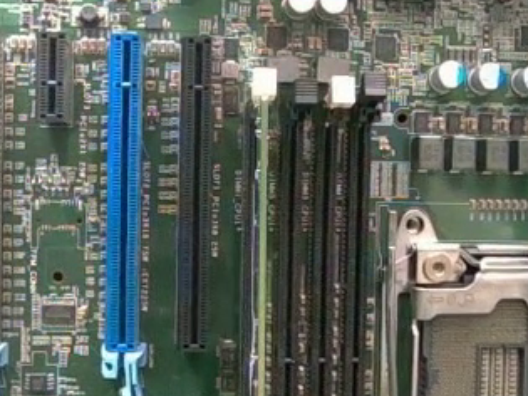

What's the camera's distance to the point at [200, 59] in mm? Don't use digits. one hundred ninety-one millimetres
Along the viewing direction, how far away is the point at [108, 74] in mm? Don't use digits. one hundred eighty-seven millimetres
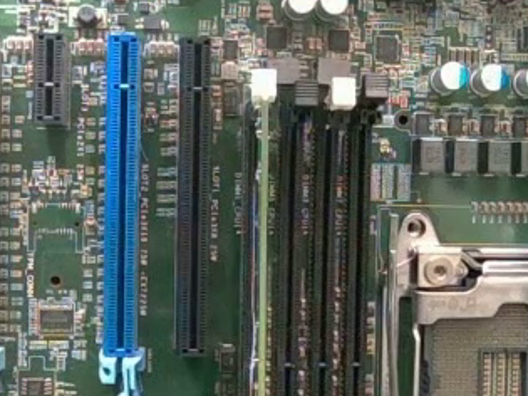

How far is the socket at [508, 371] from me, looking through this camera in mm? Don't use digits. two hundred seven millimetres
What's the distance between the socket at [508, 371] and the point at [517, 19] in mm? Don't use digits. one hundred nine millimetres
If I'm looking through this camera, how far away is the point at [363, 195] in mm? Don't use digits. two hundred one millimetres
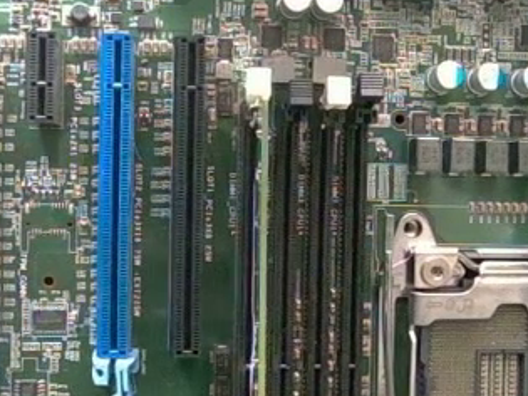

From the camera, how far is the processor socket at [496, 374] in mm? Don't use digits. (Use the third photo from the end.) two hundred nine millimetres
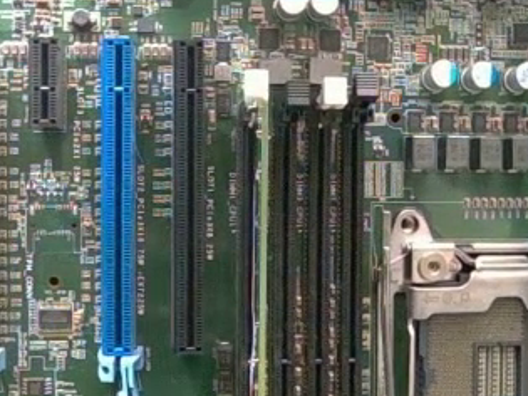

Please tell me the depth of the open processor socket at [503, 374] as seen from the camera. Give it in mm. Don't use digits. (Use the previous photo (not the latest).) two hundred five millimetres
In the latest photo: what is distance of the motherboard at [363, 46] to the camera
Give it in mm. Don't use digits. two hundred six millimetres
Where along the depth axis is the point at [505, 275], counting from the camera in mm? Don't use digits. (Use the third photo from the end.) two hundred two millimetres
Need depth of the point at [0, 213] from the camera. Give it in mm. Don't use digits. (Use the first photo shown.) one hundred ninety millimetres
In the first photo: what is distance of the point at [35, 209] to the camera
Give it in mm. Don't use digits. one hundred ninety-three millimetres
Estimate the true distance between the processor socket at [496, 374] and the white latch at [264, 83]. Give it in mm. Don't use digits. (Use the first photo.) one hundred sixteen millimetres
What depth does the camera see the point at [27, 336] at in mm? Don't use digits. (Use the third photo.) one hundred eighty-nine millimetres
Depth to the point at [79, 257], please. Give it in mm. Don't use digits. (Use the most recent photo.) one hundred ninety-five millimetres
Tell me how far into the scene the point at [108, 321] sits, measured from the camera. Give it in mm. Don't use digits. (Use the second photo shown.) one hundred eighty-six millimetres
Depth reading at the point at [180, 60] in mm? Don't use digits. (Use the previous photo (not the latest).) one hundred eighty-six millimetres
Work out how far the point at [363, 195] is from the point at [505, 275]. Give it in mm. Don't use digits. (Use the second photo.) forty-nine millimetres
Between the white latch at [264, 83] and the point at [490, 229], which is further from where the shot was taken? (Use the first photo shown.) the point at [490, 229]
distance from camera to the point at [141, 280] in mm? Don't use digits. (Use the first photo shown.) one hundred ninety-seven millimetres
